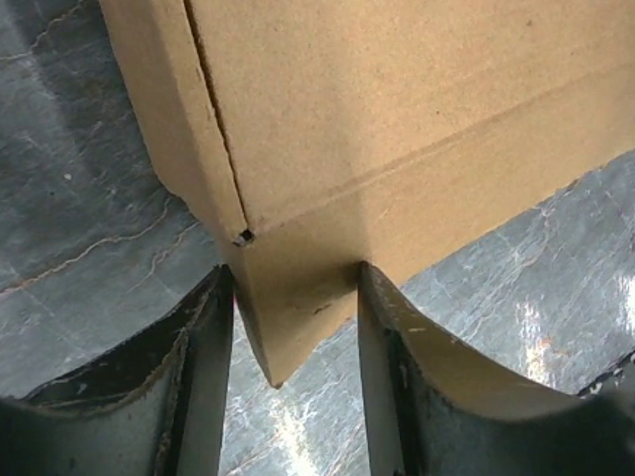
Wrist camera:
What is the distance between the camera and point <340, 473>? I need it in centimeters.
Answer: 21.5
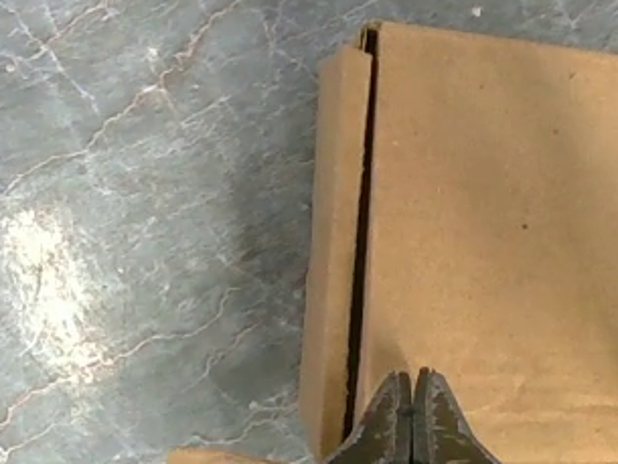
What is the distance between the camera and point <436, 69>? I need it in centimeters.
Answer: 16.2
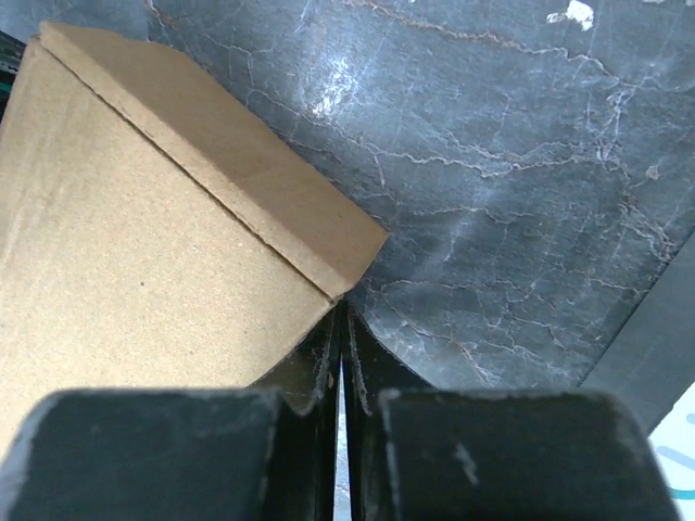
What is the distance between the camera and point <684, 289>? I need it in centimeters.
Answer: 10.7
